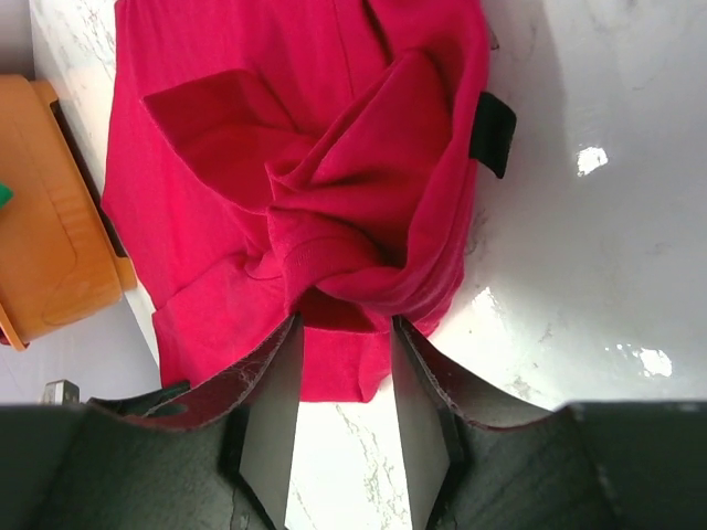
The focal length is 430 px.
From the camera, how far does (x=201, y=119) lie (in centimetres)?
18.8

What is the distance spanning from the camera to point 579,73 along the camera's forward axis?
10.7cm

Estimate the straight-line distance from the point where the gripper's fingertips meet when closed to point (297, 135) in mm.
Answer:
92

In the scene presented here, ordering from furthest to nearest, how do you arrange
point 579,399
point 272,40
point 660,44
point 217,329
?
point 217,329 > point 272,40 > point 579,399 > point 660,44

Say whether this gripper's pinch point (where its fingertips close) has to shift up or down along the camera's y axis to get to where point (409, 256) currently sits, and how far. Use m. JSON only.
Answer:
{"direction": "up", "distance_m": 0.023}

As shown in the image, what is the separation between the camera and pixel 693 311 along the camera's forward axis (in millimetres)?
107

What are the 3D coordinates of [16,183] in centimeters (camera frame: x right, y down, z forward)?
(-43.3, -10.6, 55.1)

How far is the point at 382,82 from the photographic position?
13.2cm

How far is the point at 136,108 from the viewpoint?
35.1 cm

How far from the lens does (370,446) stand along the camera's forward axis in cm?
26.8

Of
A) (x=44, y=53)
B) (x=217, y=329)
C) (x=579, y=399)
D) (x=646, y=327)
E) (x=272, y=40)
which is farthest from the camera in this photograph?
(x=44, y=53)

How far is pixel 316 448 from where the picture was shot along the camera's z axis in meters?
0.339

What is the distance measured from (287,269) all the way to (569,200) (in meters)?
0.086

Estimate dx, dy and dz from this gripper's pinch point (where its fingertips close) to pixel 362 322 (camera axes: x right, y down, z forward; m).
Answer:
(0.006, -0.001, 0.004)

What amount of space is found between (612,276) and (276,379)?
0.095 meters

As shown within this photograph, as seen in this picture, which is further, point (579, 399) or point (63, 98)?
point (63, 98)

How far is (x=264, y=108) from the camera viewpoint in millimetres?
198

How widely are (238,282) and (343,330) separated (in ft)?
0.486

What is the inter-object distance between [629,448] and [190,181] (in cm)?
33.0

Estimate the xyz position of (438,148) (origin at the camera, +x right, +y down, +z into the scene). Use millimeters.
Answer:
(26, -35, 129)

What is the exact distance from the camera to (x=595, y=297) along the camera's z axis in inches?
4.91

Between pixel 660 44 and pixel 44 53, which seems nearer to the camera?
pixel 660 44

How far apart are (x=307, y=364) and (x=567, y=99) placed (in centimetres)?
19.7

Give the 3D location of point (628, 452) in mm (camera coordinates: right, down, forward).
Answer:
(20, 14, 32)

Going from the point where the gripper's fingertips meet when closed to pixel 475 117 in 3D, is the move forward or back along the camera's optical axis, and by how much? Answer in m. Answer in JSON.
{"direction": "back", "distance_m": 0.029}

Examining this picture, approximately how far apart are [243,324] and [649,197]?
10.83 inches
